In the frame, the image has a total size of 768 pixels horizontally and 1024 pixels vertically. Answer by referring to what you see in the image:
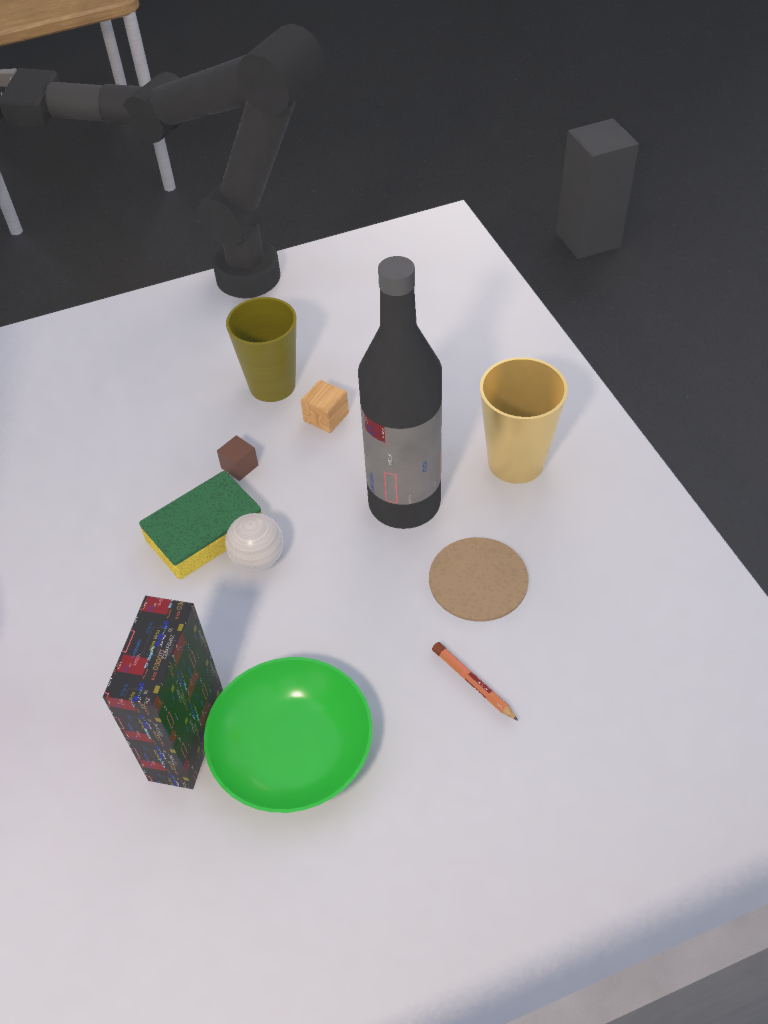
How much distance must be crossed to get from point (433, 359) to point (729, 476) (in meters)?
1.132

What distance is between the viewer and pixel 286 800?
843mm

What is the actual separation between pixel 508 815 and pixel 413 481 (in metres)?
0.321

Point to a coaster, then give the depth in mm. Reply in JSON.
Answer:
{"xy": [478, 579], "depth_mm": 984}

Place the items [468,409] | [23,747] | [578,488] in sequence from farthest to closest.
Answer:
1. [468,409]
2. [578,488]
3. [23,747]

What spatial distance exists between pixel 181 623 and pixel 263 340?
1.507 feet

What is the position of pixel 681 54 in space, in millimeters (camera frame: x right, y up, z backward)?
(821, 1262, -2781)

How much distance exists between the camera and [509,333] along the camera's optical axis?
120.5 cm

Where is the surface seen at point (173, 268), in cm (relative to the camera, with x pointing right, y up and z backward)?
(-47.8, 55.3, -228.8)

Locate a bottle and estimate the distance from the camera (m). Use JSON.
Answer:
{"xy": [401, 407], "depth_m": 0.891}

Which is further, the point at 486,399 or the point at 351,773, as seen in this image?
the point at 486,399

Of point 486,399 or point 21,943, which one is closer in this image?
point 21,943

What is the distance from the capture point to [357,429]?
1.118 m

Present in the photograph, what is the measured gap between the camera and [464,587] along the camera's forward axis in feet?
3.211

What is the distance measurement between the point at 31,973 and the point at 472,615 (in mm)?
476

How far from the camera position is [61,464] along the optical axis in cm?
110.3

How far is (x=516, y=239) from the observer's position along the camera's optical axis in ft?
7.565

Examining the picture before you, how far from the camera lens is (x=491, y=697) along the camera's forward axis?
0.899 m

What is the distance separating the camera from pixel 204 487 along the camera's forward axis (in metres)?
1.034
